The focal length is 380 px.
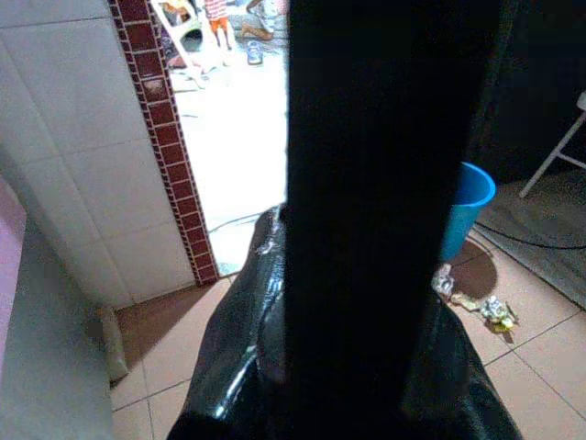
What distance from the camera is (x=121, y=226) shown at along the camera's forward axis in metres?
0.935

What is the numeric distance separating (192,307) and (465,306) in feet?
2.540

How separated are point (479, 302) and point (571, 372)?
25.1 centimetres

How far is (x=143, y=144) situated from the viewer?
0.834 metres

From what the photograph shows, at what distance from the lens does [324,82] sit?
5.2 cm

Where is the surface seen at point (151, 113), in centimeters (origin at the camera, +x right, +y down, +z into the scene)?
(-30.2, -22.8, 80.0)

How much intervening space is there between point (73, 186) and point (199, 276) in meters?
0.430

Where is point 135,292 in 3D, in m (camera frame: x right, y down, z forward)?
(-0.451, 0.207, 1.076)

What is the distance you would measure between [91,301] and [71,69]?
54.5 centimetres

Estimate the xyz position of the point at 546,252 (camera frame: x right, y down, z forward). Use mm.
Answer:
(811, 103, 1185)

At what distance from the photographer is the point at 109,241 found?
947 mm

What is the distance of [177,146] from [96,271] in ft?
1.347

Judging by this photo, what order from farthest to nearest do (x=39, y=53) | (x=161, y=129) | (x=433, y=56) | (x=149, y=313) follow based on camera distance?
(x=149, y=313) > (x=161, y=129) > (x=39, y=53) > (x=433, y=56)

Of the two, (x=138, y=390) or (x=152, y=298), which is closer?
(x=138, y=390)

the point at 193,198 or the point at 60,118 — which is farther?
the point at 193,198

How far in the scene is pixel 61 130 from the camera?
29.85 inches

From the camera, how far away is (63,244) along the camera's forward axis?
0.902 metres

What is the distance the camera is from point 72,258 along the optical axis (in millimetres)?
934

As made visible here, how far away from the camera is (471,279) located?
111.5 centimetres

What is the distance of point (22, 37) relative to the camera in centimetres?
64.6

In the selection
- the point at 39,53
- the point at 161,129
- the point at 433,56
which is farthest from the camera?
the point at 161,129

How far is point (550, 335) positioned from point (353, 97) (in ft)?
3.840

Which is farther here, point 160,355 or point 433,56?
point 160,355
